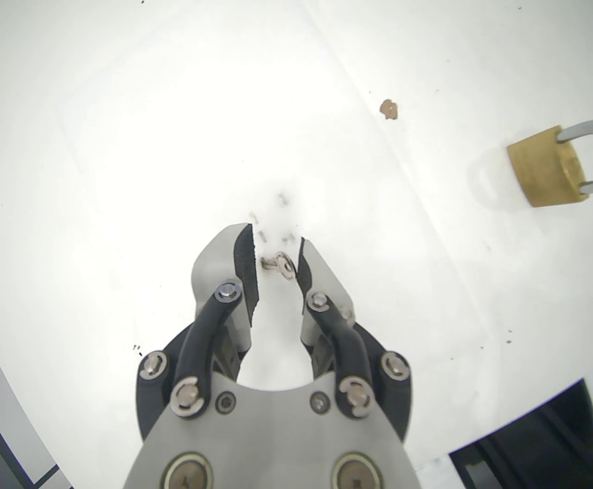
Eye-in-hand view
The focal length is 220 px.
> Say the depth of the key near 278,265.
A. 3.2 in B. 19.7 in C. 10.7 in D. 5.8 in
D. 5.8 in
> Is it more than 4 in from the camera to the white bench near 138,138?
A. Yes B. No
A. Yes
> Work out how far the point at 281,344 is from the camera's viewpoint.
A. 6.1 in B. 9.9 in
A. 6.1 in
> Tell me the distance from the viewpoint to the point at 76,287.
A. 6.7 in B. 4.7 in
A. 6.7 in
